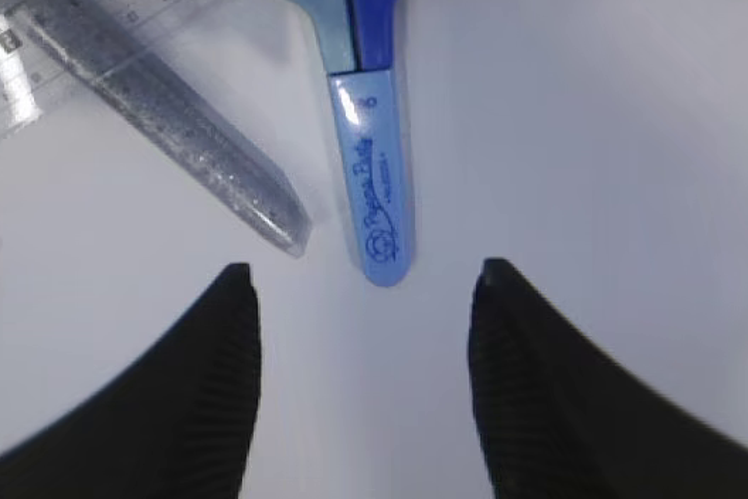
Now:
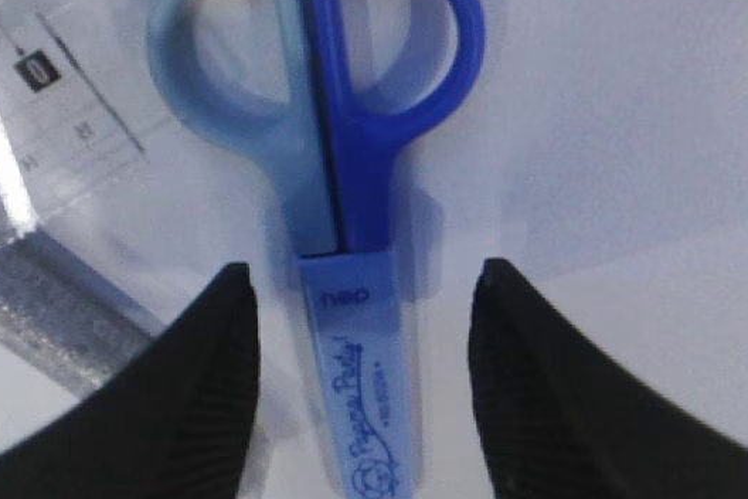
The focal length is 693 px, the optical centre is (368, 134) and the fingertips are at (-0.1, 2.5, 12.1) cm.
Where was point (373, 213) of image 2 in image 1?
[379, 42]
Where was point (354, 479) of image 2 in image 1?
[367, 246]
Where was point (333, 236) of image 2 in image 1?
[353, 59]
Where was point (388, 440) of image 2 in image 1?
[391, 213]
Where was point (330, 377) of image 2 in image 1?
[351, 164]
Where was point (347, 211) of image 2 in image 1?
[362, 41]
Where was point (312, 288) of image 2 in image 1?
[338, 97]
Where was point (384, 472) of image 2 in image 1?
[388, 240]
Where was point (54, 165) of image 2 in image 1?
out of view
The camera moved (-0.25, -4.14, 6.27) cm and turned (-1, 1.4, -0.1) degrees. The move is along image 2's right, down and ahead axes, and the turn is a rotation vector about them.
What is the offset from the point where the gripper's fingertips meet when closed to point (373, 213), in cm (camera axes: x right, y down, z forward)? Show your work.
In image 1: (379, 42)
Lens distortion: small
Without the rotation = (379, 42) rotated by (1, -1.4, 0.1) degrees = (362, 30)
Disparity in y = 30 - 213 = -183 px
Pixels from centre = 30 - 134 = -104 px
Depth = (focal length * move down - pixels from centre * move ahead) / disparity = (693 * (-4.14) - (-104) * 6.27) / (-183) = (-2869.02 - (-652.08)) / (-183) = -2216.94 / (-183) = 12.1 cm
Right of the camera = (x - centre x) * depth / focal length = (373 - 368) * 12.1 / 693 = 0.1 cm
Down from the camera = (y - centre y) * depth / focal length = (213 - 134) * 12.1 / 693 = 1.4 cm
Offset = (right, down, depth) - fingertips = (0.1, 1.4, 12.1) - (-0.1, 2.5, 12.1) = (0.2, -1.1, 0.0) cm
If I closed now, would that point be between the fingertips? maybe
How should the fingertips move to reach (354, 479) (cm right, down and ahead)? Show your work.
In image 1: (367, 246)
Lens distortion: small
Without the rotation = (367, 246) rotated by (1, -1.4, 0.1) degrees = (350, 234)
Disparity in y = 234 - 479 = -245 px
Pixels from centre = 234 - 134 = 100 px
Depth = (focal length * move down - pixels from centre * move ahead) / disparity = (693 * (-4.14) - 100 * 6.27) / (-245) = (-2869.02 - 627) / (-245) = -3496.02 / (-245) = 14.3 cm
Right of the camera = (x - centre x) * depth / focal length = (354 - 368) * 14.3 / 693 = -0.3 cm
Down from the camera = (y - centre y) * depth / focal length = (479 - 134) * 14.3 / 693 = 7.1 cm
Offset = (right, down, depth) - fingertips = (-0.3, 7.1, 14.3) - (-0.1, 2.5, 12.1) = (-0.2, 4.6, 2.2) cm
If I closed now, would that point be between the fingertips? no
